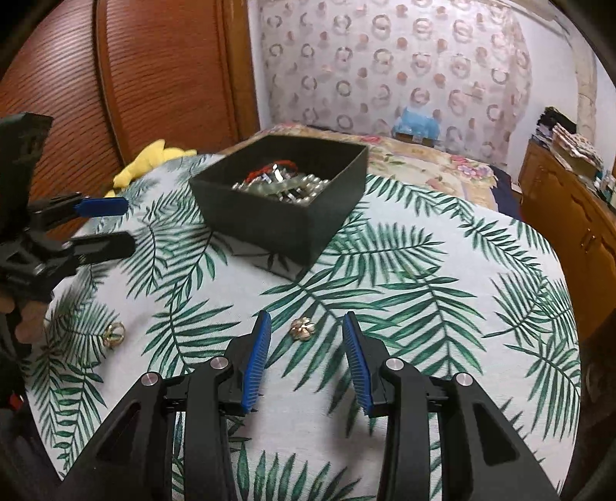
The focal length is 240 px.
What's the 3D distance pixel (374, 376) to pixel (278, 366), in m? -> 0.075 meters
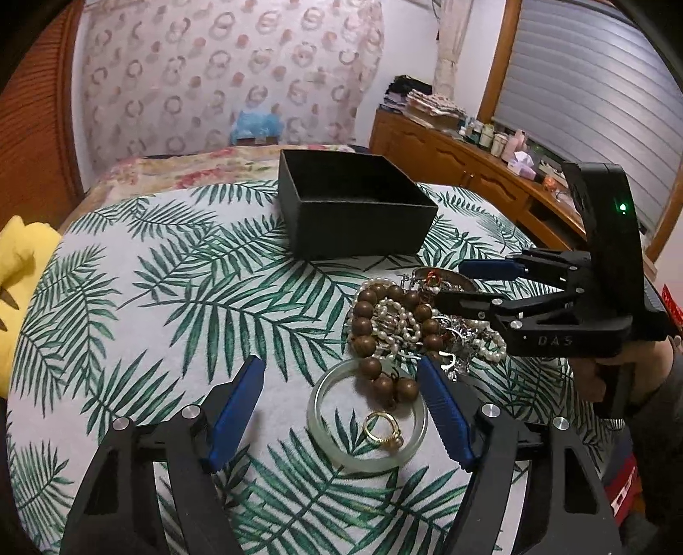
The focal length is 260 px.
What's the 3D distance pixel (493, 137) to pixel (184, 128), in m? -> 2.155 meters
